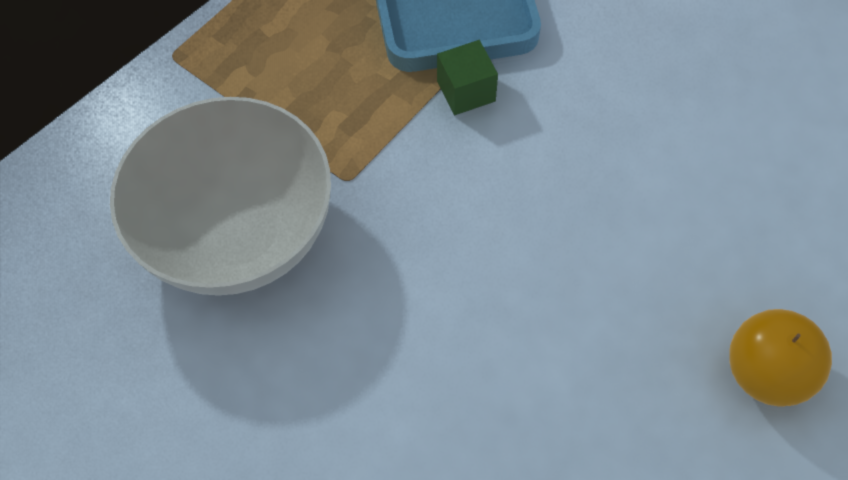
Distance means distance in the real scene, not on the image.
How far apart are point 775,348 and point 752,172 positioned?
18.7 centimetres

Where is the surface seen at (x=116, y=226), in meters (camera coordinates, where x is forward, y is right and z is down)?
(0.709, -0.220, -0.010)

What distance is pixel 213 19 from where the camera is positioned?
0.879m

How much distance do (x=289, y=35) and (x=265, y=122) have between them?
0.434ft

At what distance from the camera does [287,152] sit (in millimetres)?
778

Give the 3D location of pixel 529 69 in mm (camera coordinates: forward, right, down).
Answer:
(852, 91, -146)

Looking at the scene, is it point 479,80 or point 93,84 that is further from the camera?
point 93,84

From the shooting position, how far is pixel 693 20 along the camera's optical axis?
874mm

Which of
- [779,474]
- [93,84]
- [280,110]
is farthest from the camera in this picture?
[93,84]

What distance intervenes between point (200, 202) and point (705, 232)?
1.309ft

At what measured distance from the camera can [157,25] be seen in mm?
1410

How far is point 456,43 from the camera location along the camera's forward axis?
86.0cm

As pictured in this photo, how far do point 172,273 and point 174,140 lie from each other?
0.353 feet

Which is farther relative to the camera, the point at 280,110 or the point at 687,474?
the point at 280,110

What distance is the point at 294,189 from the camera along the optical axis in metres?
0.782

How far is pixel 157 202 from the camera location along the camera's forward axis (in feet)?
2.522

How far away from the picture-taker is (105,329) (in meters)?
0.745

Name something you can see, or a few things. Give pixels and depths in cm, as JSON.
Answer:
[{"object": "cube", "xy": [467, 77], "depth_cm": 80.0}]
